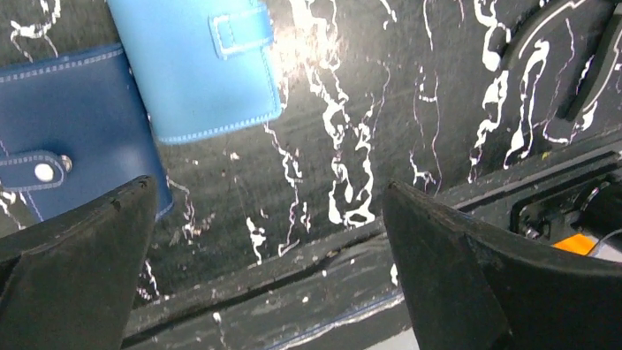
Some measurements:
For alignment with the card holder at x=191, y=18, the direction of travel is left.
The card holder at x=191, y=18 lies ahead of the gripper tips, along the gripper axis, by 8.5 centimetres.
